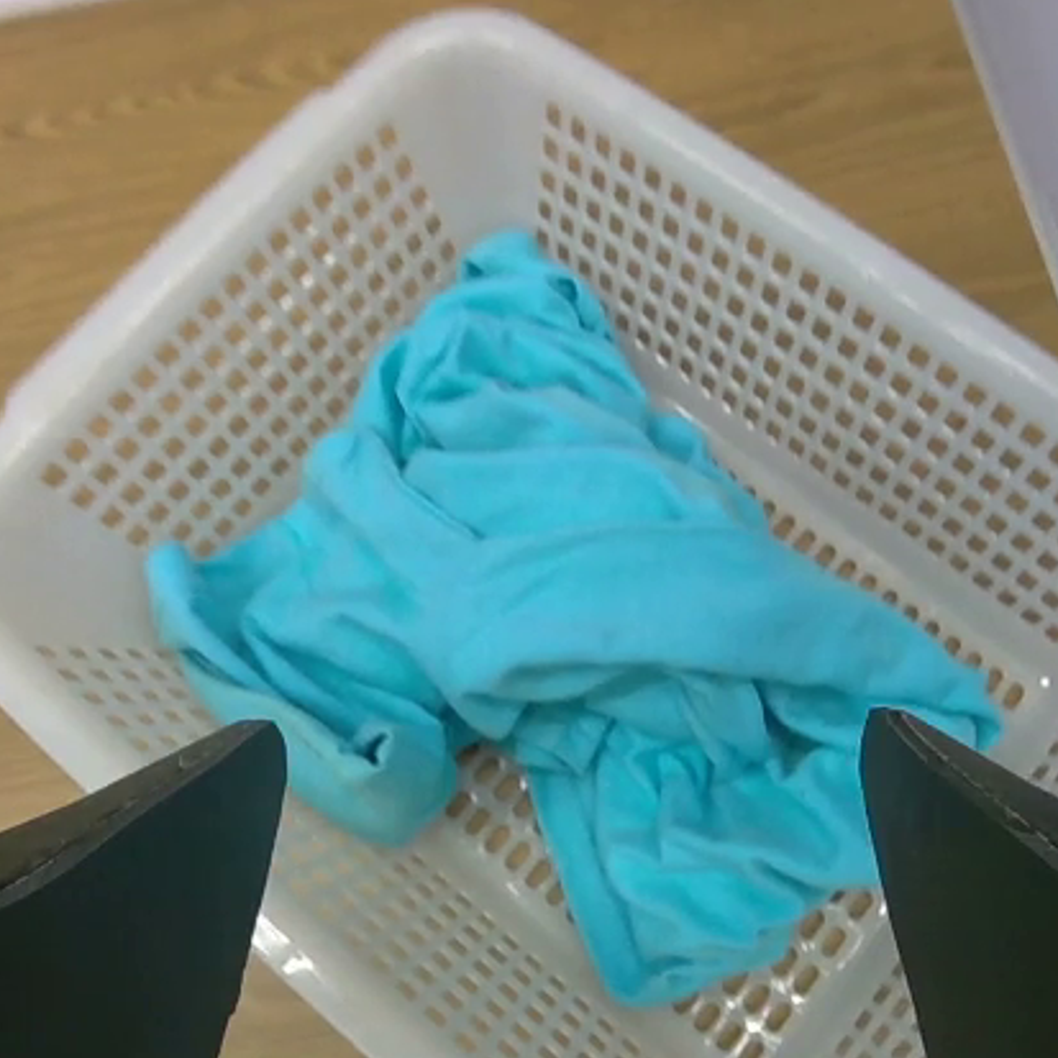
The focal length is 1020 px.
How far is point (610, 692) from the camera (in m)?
0.329
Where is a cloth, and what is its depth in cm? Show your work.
Pixel: (516, 562)
Edge pixels: (332, 434), (811, 907)
Apparent size = sqrt((811 - 332)^2 + (907 - 434)^2) = 673 px
Physical size: about 22.5 cm
Depth = focal length * physical size / apparent size = 1020 * 22.5 / 673 = 34.1 cm
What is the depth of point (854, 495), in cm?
37.9
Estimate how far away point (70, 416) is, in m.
0.306
